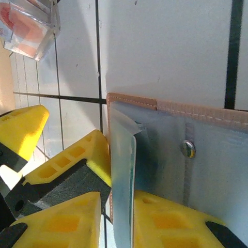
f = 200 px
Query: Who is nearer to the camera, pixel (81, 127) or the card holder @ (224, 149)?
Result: card holder @ (224, 149)
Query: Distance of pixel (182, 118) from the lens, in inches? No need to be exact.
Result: 4
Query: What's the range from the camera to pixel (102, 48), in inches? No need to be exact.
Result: 6
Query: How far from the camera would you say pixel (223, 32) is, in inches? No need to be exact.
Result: 3
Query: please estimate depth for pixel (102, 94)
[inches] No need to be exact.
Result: 6
